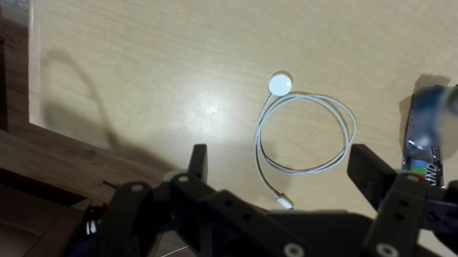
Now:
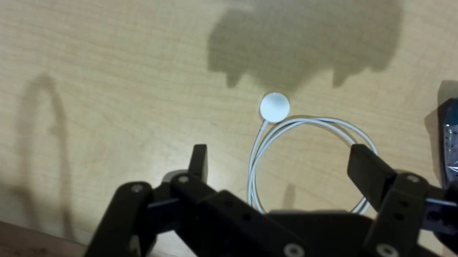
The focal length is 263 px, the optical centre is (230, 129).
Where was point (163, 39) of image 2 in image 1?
[198, 26]
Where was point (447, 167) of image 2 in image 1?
[407, 140]
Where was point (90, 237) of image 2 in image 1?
[144, 159]
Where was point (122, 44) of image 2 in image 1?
[166, 27]
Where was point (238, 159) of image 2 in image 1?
[249, 119]
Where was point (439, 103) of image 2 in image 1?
[414, 91]
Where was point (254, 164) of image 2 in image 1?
[260, 123]
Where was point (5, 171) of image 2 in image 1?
[86, 112]
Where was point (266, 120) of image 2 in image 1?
[272, 94]
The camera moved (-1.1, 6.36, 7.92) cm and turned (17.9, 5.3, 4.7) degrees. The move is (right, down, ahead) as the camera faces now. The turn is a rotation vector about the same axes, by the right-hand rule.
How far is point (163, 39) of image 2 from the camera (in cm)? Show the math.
In image 1: (198, 26)
Lens distortion: small
Without the rotation = (198, 26) rotated by (-17.9, -5.3, -4.7) degrees = (171, 116)
Parallax in y = 116 − 39 = 77 px
Pixels from centre = 116 − 129 = -13 px
Depth = (focal length × move down − pixels from centre × move ahead) ÷ parallax = (263 × 6.36 − (-13) × 7.92) ÷ 77 = (1672.68 − (-102.96)) ÷ 77 = 1775.64 ÷ 77 = 23.1 cm
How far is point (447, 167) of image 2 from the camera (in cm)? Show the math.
In image 1: (407, 140)
Lens distortion: small
Without the rotation = (407, 140) rotated by (-17.9, -5.3, -4.7) degrees = (385, 209)
Parallax in x = 385 − 447 = -62 px
Pixels from centre = 385 − 230 = 155 px
Depth = (focal length × move right − pixels from centre × move ahead) ÷ parallax = (263 × (-1.1) − 155 × 7.92) ÷ (-62) = (-289.3 − 1227.6) ÷ (-62) = -1516.9 ÷ (-62) = 24.5 cm
